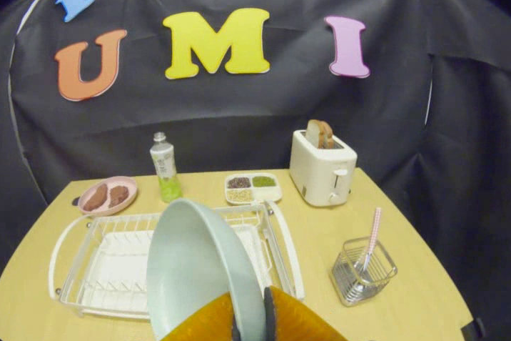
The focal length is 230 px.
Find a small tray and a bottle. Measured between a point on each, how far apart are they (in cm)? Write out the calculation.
Small tray: at (241, 194), depth ≈ 64.2 cm
Bottle: at (162, 149), depth ≈ 53.8 cm
Gap across the image ≈ 23.6 cm
Depth gap = 64.2 − 53.8 = 10.4 cm
Total distance = √(gap across the image² + depth gap²) = √(23.6² + 10.4²) = 25.8 cm
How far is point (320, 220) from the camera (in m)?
0.575
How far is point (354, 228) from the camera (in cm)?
54.5
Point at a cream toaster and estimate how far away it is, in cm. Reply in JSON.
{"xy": [321, 169], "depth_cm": 54.4}
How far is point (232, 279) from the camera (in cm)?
11.3
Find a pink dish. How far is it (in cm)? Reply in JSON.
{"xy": [121, 180], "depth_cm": 70.5}
